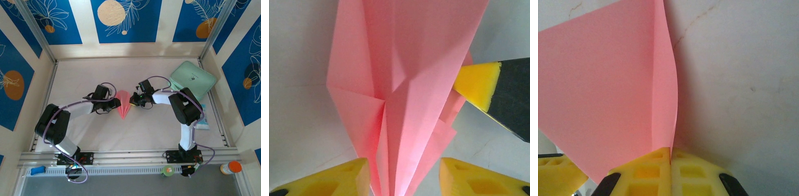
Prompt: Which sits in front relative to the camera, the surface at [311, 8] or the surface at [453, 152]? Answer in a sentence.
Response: Measured from the camera, the closer of the surface at [311, 8] and the surface at [453, 152] is the surface at [311, 8].

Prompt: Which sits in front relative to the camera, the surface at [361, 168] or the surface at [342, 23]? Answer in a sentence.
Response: Measured from the camera, the closer of the surface at [361, 168] and the surface at [342, 23] is the surface at [361, 168].

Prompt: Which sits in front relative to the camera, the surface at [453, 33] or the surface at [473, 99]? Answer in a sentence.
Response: Measured from the camera, the closer of the surface at [453, 33] and the surface at [473, 99] is the surface at [453, 33].

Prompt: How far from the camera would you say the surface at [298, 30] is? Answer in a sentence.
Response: Looking through the camera, the surface at [298, 30] is about 9.7 centimetres away.

